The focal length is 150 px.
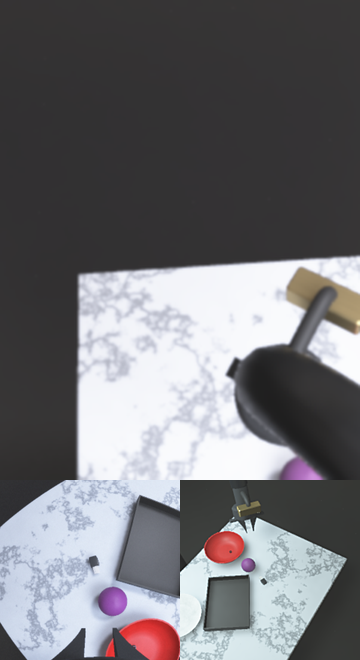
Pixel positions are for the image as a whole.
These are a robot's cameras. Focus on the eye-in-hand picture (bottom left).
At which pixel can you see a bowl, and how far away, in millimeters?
[152, 640], 296 millimeters

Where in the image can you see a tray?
(158, 548)

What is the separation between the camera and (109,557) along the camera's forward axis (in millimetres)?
325

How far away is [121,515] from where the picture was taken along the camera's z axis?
1.102ft

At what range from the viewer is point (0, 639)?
1.00 metres

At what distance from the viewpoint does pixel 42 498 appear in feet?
1.14

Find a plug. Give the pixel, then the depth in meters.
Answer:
[94, 564], 0.309 meters

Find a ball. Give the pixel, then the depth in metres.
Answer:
(112, 601), 0.258 metres

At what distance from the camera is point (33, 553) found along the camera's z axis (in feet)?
1.08

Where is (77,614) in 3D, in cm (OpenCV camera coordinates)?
(-2.6, 9.3, 31.1)

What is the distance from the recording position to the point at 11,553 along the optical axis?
0.33 meters

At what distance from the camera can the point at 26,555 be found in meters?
0.33

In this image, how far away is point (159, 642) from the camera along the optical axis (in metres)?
0.29
